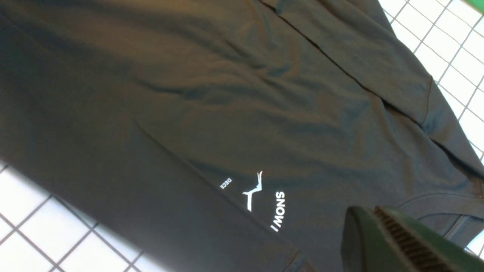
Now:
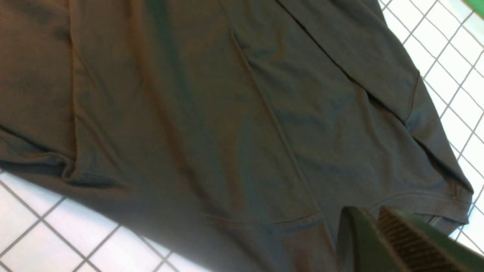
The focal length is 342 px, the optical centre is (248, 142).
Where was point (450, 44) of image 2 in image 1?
[462, 48]
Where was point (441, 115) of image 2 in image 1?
[459, 116]
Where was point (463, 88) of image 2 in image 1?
[480, 89]
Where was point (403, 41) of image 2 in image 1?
[414, 50]
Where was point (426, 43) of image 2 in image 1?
[438, 49]
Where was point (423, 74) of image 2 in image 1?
[437, 79]
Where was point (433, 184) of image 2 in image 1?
[456, 183]
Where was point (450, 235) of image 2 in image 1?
[480, 234]
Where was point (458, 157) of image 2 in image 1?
[481, 156]
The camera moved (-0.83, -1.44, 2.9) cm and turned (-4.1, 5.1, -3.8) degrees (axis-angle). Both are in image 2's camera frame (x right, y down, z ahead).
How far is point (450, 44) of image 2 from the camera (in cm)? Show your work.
Match in image 1: (462, 48)
Lens distortion: small
Corrected for the turn = (462, 48) rotated by (4.1, -5.1, 3.8) degrees = (432, 40)
Parallax in x = 432 - 450 = -18 px
Pixels from centre = 432 - 248 = 184 px
Depth = (focal length · move right - pixels from centre · move ahead) / parallax = (342 · (-0.83) - 184 · 2.9) / (-18) = (-283.86 - 533.6) / (-18) = -817.46 / (-18) = 45.4 cm
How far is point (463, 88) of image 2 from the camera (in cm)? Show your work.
Match in image 1: (480, 89)
Lens distortion: small
Corrected for the turn = (480, 89) rotated by (4.1, -5.1, 3.8) degrees = (444, 81)
Parallax in x = 444 - 463 = -19 px
Pixels from centre = 444 - 248 = 196 px
Depth = (focal length · move right - pixels from centre · move ahead) / parallax = (342 · (-0.83) - 196 · 2.9) / (-19) = (-283.86 - 568.4) / (-19) = -852.26 / (-19) = 44.9 cm
